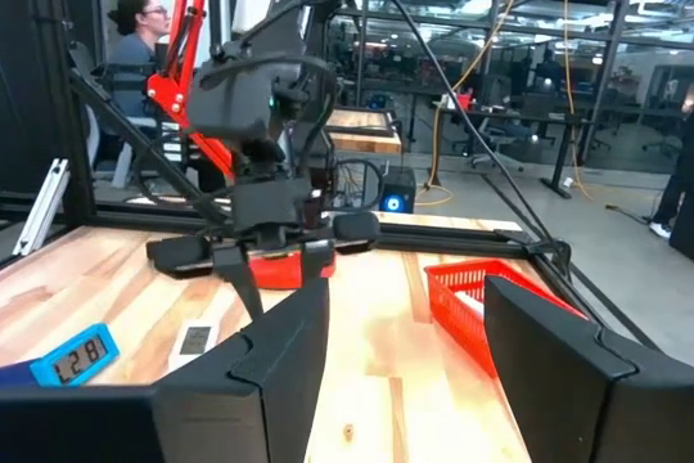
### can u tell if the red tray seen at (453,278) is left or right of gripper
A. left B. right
B.

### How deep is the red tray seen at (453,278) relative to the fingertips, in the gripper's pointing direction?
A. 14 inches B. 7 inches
A.

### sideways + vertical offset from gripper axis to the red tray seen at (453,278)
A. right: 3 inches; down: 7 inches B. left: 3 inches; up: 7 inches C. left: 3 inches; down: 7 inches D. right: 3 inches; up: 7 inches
A.

